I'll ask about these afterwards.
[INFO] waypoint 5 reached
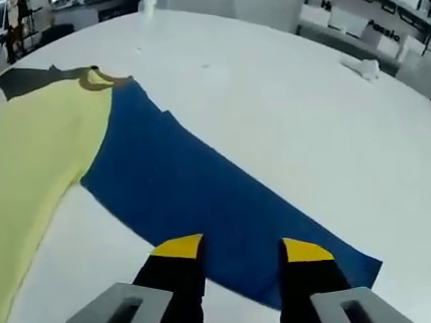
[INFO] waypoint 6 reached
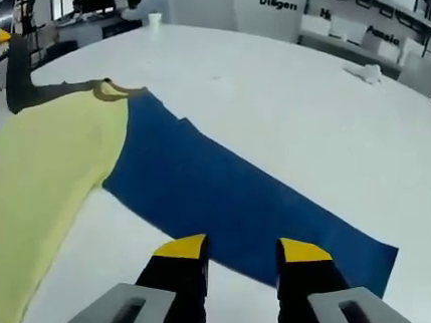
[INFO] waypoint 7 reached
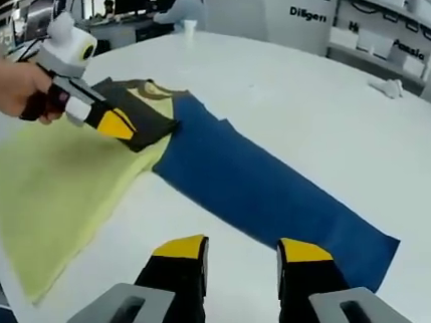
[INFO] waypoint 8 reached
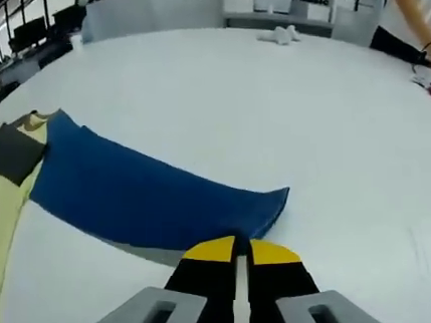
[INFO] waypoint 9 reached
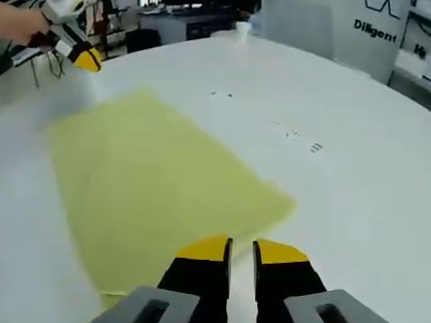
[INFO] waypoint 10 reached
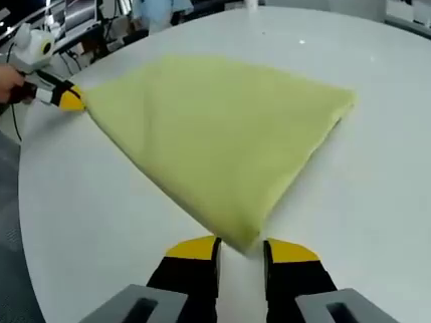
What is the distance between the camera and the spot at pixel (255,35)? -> Roughly 43.8 cm
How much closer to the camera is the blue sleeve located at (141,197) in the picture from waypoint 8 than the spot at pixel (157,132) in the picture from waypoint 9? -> 10.3 cm
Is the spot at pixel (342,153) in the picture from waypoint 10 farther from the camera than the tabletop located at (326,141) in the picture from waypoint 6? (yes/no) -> No
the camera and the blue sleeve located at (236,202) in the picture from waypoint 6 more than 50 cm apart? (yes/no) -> No
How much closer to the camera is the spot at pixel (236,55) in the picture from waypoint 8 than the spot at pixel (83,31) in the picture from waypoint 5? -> 11.4 cm
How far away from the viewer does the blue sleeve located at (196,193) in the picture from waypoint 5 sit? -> Roughly 20.7 cm
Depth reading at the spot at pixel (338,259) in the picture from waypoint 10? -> Roughly 10.5 cm
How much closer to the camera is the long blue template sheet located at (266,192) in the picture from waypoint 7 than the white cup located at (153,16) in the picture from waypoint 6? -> 56.8 cm
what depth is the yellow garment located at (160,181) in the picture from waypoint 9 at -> Roughly 24.3 cm
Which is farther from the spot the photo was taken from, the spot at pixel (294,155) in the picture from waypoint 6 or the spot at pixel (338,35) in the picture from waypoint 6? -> The spot at pixel (338,35) in the picture from waypoint 6
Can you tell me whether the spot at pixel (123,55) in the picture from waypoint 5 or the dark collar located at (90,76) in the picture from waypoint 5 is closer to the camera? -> The dark collar located at (90,76) in the picture from waypoint 5
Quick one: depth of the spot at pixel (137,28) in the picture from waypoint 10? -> Roughly 242.5 cm
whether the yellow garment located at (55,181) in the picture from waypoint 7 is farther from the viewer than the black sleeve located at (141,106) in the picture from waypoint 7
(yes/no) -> No
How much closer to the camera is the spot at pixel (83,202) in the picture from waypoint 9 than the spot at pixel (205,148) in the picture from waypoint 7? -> 8.0 cm
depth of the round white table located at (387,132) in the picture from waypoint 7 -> Roughly 35.6 cm
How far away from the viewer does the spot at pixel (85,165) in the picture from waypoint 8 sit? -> Roughly 24.2 cm
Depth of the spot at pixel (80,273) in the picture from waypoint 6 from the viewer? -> Roughly 14.2 cm
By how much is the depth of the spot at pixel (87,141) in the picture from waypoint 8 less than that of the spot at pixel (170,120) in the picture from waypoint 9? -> 6.5 cm
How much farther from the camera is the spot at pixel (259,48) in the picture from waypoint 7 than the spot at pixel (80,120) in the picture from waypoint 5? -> 53.3 cm
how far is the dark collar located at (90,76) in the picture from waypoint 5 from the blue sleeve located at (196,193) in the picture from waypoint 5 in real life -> Roughly 32.6 cm
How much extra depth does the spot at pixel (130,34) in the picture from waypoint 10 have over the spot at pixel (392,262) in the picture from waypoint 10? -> Roughly 222.3 cm
